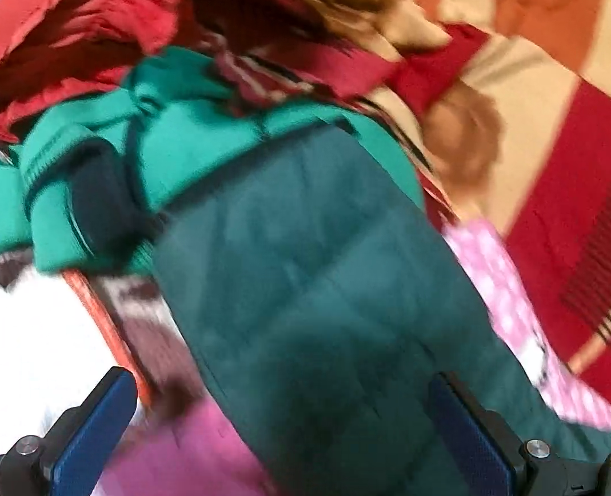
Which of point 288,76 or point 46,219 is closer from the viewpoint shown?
point 46,219

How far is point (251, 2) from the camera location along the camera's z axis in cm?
22.4

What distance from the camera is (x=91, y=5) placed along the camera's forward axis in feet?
0.390

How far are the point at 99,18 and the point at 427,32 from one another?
0.917 feet

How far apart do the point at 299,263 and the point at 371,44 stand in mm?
227

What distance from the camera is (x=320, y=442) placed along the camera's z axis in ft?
0.391

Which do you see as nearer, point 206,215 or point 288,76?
point 206,215

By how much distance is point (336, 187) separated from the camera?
0.501 ft

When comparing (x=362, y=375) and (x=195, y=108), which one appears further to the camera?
(x=195, y=108)

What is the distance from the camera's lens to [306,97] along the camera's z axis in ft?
0.698

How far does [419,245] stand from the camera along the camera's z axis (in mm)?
165

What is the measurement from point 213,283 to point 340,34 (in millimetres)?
230

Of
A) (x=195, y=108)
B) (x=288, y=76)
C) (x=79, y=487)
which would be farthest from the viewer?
(x=288, y=76)

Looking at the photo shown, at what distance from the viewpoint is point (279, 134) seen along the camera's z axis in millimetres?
154

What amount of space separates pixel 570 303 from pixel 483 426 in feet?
0.823

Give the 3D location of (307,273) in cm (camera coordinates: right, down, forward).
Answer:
(0.1, 1.0, 13.9)

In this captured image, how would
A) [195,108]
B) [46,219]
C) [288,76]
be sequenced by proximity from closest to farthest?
[46,219] < [195,108] < [288,76]

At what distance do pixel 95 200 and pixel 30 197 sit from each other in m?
0.036

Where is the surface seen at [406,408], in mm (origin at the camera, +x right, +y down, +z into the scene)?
(43, 66, 133)

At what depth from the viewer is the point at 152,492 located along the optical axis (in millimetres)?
102

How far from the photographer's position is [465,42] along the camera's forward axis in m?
0.274

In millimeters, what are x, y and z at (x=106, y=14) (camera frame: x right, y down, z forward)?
(-93, -117, 124)

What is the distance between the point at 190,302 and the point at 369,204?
0.090 metres
